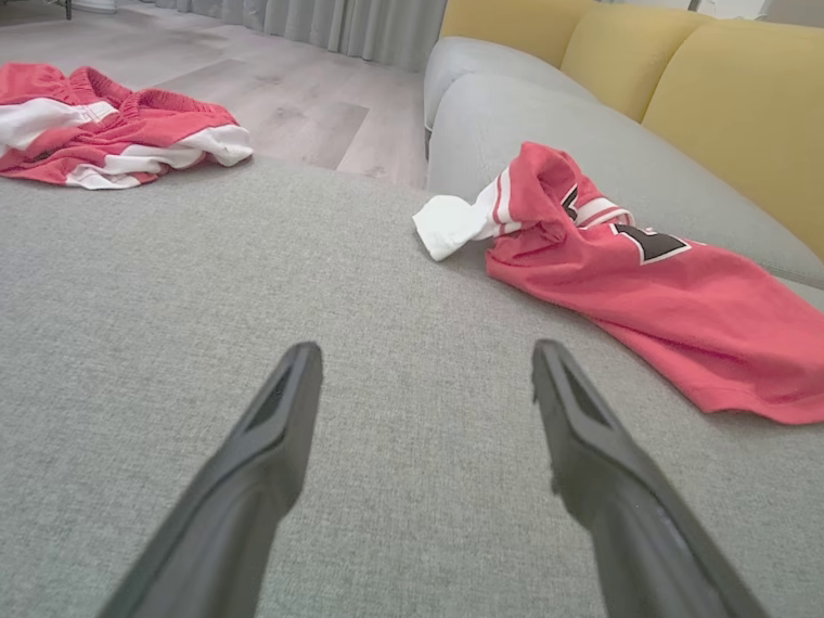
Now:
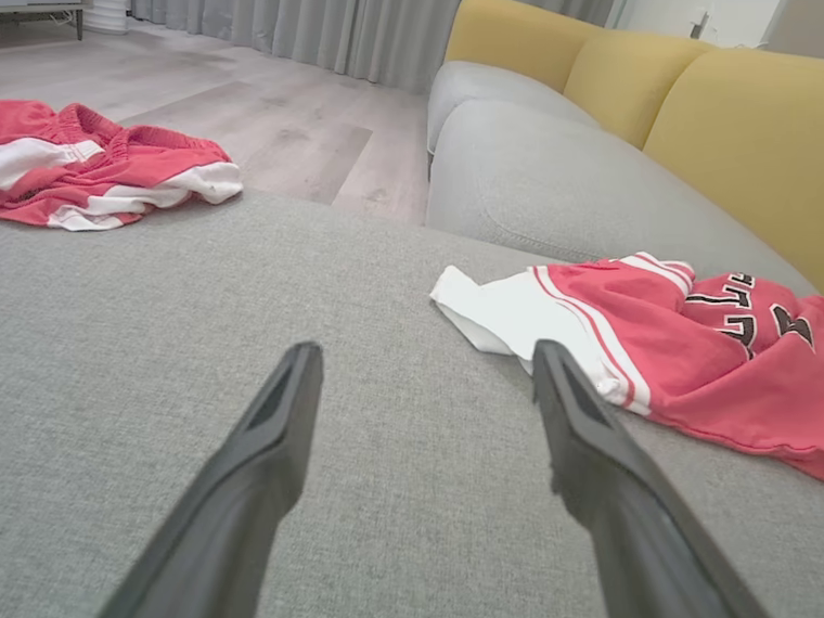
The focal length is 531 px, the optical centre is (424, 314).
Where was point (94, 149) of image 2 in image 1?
[108, 109]
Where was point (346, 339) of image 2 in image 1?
[368, 290]
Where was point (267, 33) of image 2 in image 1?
[258, 10]
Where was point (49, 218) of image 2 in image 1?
[67, 177]
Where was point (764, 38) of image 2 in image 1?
[763, 9]
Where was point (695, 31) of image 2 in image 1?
[693, 4]
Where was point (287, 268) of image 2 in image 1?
[305, 224]
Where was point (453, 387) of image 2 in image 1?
[476, 333]
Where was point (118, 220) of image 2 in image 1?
[135, 180]
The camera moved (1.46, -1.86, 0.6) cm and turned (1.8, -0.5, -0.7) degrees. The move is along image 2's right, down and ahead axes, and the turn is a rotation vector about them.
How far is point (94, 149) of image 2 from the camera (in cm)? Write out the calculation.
In image 1: (108, 109)
Lens distortion: small
Corrected for the turn = (108, 109) rotated by (-1.8, 0.5, 0.7) degrees = (120, 125)
Parallax in x = 120 - 94 = 26 px
Pixels from centre = 120 - 424 = -304 px
Depth = (focal length · move right - pixels from centre · move ahead) / parallax = (531 · 1.46 - (-304) · 0.6) / 26 = (775.26 - (-182.4)) / 26 = 957.66 / 26 = 36.8 cm
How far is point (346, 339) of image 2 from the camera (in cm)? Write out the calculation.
In image 1: (368, 290)
Lens distortion: small
Corrected for the turn = (368, 290) rotated by (-1.8, 0.5, 0.7) degrees = (373, 306)
Parallax in y = 306 - 339 = -33 px
Pixels from centre = 306 - 314 = -8 px
Depth = (focal length · move down - pixels from centre · move ahead) / parallax = (531 · (-1.86) - (-8) · 0.6) / (-33) = (-987.66 - (-4.8)) / (-33) = -982.86 / (-33) = 29.8 cm
